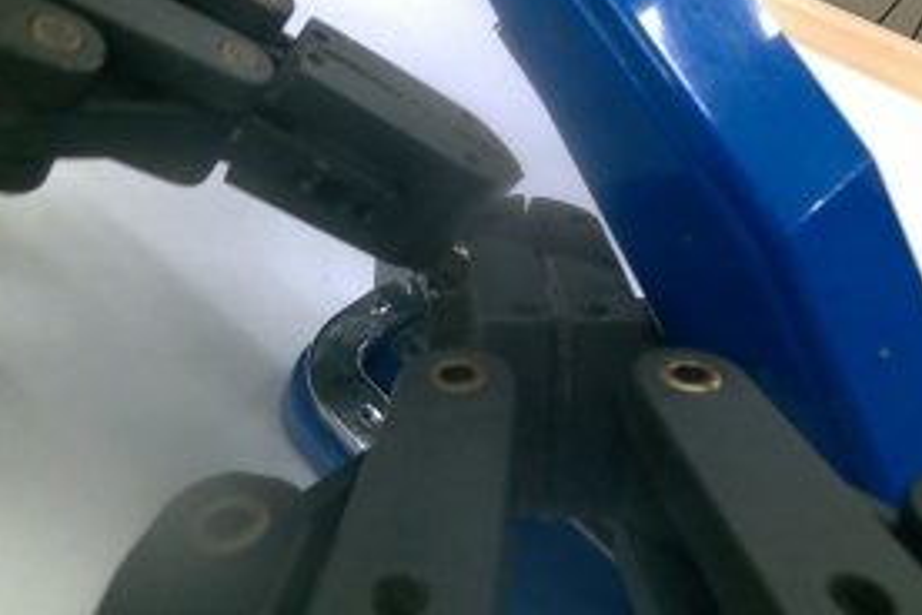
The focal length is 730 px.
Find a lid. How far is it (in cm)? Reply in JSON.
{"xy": [729, 148], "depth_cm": 6.5}
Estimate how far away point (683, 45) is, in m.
0.07
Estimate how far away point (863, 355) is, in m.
0.07
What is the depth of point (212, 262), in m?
0.16
